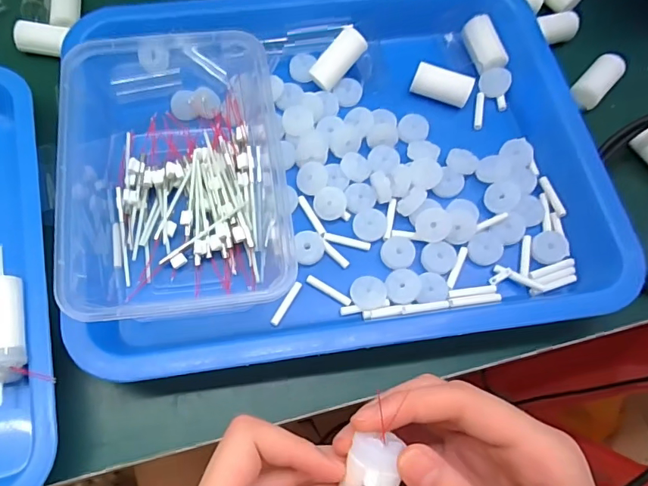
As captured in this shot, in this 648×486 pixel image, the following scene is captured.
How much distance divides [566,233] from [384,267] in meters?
0.122

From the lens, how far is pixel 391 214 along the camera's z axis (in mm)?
322

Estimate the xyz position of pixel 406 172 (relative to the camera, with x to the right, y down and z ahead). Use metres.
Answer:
(0.052, -0.044, 0.322)

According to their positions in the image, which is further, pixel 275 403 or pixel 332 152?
pixel 332 152

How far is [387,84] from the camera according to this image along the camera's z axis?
0.365 m

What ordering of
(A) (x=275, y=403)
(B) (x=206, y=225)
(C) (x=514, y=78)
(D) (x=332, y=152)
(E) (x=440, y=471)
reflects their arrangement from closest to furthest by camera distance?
(E) (x=440, y=471) < (A) (x=275, y=403) < (B) (x=206, y=225) < (D) (x=332, y=152) < (C) (x=514, y=78)

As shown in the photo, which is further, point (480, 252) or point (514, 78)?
point (514, 78)

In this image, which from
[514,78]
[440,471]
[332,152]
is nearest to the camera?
[440,471]

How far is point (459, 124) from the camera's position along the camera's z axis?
1.196ft

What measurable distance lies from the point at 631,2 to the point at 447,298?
334mm

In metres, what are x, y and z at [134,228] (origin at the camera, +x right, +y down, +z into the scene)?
(-0.119, -0.009, 0.291)

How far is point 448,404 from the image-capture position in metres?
0.184

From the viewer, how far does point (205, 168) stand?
30.3 centimetres

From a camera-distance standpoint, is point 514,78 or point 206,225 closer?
point 206,225

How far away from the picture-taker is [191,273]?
0.286 metres

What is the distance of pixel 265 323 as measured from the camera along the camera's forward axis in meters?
0.280

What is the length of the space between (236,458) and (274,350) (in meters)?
0.085

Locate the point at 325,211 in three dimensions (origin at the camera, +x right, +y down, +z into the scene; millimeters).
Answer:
(0, -19, 312)

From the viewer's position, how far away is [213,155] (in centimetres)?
30.4

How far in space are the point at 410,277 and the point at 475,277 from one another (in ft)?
0.151

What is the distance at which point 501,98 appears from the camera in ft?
1.226

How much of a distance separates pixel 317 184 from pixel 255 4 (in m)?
0.151

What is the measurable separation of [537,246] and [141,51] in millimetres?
299
